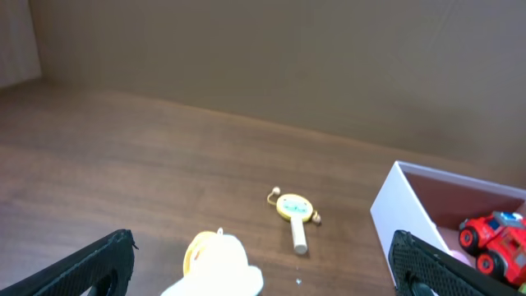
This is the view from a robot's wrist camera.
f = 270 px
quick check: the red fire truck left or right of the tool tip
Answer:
Right
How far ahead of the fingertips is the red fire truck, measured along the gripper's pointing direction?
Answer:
0.185m
